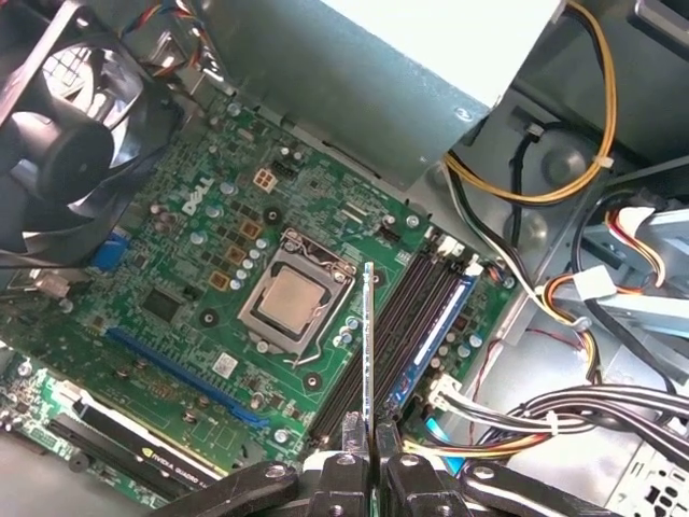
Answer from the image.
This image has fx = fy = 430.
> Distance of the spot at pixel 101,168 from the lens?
Close to 179 mm.
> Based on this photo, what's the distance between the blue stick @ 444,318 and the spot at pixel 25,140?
~211 mm
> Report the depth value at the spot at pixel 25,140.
It's roughly 147 mm from the lens.
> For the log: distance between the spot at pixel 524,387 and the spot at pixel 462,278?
Close to 96 mm.
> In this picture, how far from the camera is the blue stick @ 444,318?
248 mm.
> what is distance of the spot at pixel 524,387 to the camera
Around 289 mm.
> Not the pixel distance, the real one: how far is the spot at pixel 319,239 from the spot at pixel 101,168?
Approximately 127 mm.
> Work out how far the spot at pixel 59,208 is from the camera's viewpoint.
180 mm, roughly.
